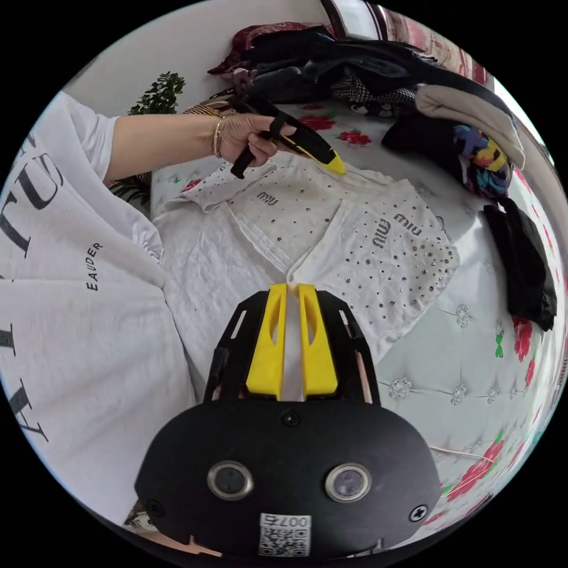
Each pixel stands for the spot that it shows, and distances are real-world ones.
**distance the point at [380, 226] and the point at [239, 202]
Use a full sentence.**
The estimated distance from the point at [239, 202] to the point at [380, 226] is 0.242 meters.

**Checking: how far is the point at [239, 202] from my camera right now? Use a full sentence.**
The z-distance from the camera to the point at [239, 202] is 0.277 meters.

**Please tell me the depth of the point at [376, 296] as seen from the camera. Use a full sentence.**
From the viewpoint of this photo, the point at [376, 296] is 0.182 meters away.

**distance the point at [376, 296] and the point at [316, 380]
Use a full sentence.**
A string stretched from the point at [376, 296] to the point at [316, 380] would measure 0.158 meters.

